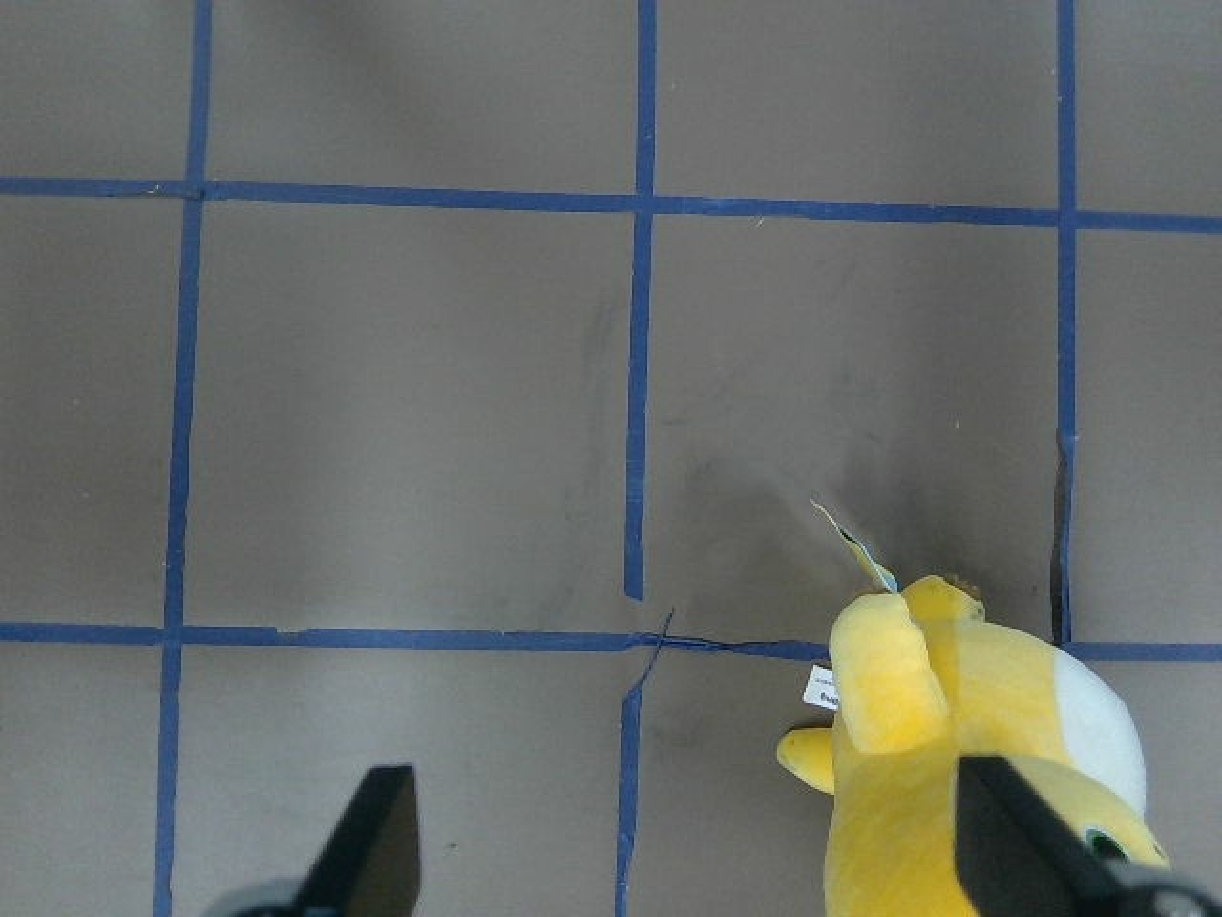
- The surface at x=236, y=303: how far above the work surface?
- 0.0 centimeters
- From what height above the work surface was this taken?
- 47.7 centimeters
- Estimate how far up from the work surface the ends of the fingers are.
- 31.5 centimeters
